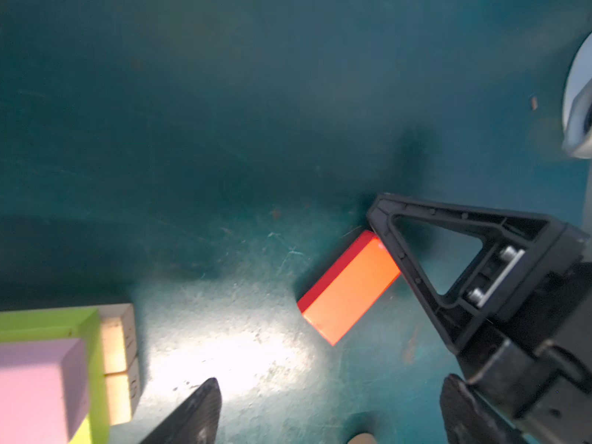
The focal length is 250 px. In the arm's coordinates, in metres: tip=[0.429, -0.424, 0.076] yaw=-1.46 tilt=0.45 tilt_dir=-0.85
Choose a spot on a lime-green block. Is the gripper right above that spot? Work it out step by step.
Lime-green block: pixel (67, 322)
Spot straight below the gripper: (291, 308)
Offset right in the picture ≈ -0.090 m
Offset up in the picture ≈ 0.021 m (measured in the arm's xy plane; from this camera angle, the point appears below the landing spot)
Picture right, in the arm's axes = (cos(yaw), sin(yaw)) = (cos(-1.46), sin(-1.46)) = (0.111, -0.994)
Picture up, in the arm's axes = (-sin(yaw), cos(yaw)) = (0.994, 0.111)
Move = offset right × picture right + offset up × picture up = -0.090 × (0.111, -0.994) + 0.021 × (0.994, 0.111) = (0.011, 0.092) m
Goal = tip + move = (0.429, -0.424) + (0.011, 0.092) = (0.440, -0.332) m
Length of the move = √(0.011² + 0.092²) = 0.093 m
Lined up (within 0.02 m)? 0.093 ≥ 0.02, so no
